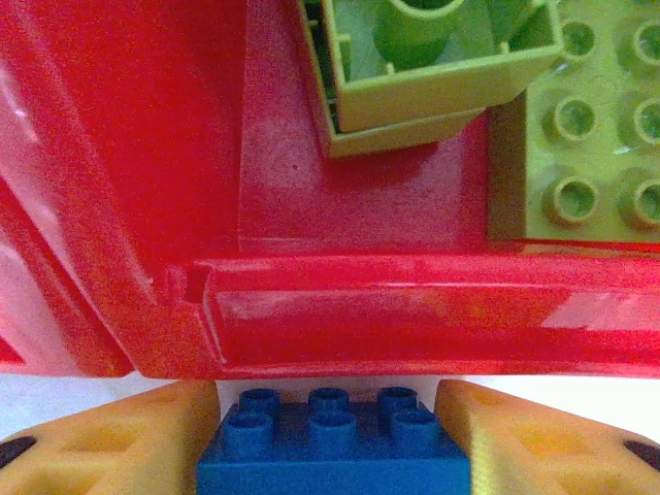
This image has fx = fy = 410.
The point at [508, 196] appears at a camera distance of 9.0 centimetres.
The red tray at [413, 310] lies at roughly 6.1 centimetres from the camera.
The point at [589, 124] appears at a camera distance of 8.0 centimetres.
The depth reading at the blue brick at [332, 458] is 7.1 centimetres.
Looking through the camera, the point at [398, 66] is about 7.2 centimetres away.
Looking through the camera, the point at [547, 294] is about 6.1 centimetres away.
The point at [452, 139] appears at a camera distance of 10.2 centimetres.
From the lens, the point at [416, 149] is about 10.1 centimetres away.
